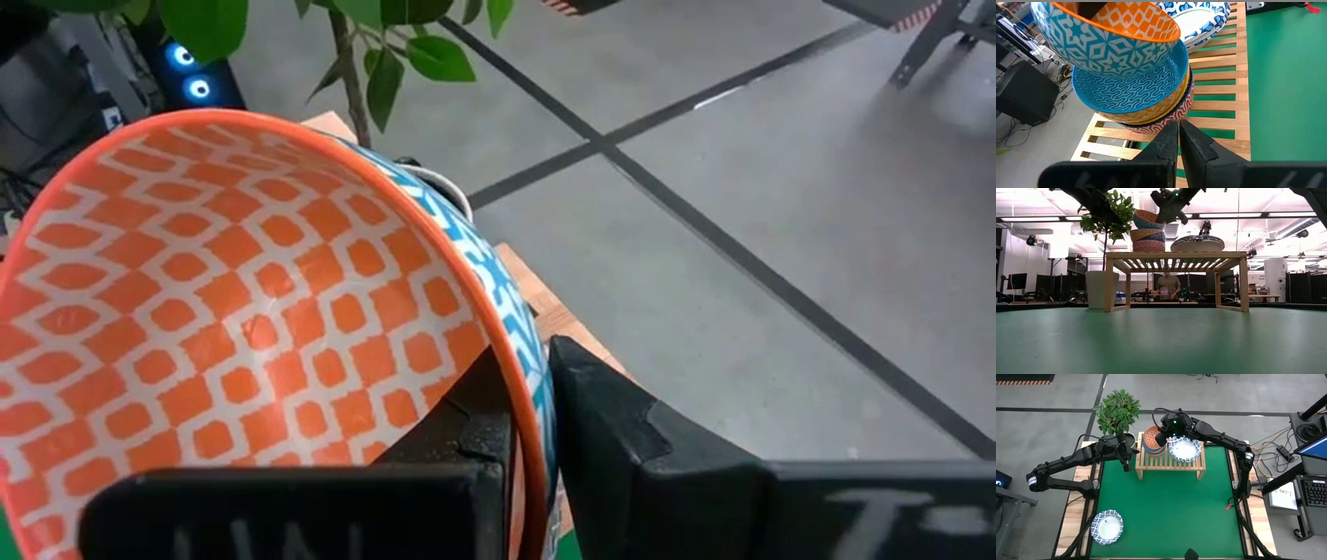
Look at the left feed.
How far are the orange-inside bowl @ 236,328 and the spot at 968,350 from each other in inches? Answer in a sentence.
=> The estimated distance from the spot at 968,350 to the orange-inside bowl @ 236,328 is 75 inches.
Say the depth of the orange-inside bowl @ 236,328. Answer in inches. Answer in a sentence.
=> Measured from the camera, the orange-inside bowl @ 236,328 is 5 inches away.
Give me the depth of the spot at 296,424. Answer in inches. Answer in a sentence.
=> By my estimate, the spot at 296,424 is 6 inches from the camera.
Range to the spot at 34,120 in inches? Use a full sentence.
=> The distance between the camera and the spot at 34,120 comes out to 72 inches.
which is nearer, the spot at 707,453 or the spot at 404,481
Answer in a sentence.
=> Of the spot at 707,453 and the spot at 404,481, the shallower in depth is the spot at 404,481.
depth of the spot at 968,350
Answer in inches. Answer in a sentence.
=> The z-distance from the camera to the spot at 968,350 is 56 inches.
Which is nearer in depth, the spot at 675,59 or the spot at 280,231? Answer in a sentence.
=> Between the spot at 675,59 and the spot at 280,231, the lens is nearest to the spot at 280,231.
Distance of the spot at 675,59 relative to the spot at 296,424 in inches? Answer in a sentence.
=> The segment joining the spot at 296,424 and the spot at 675,59 has a length of 102 inches.
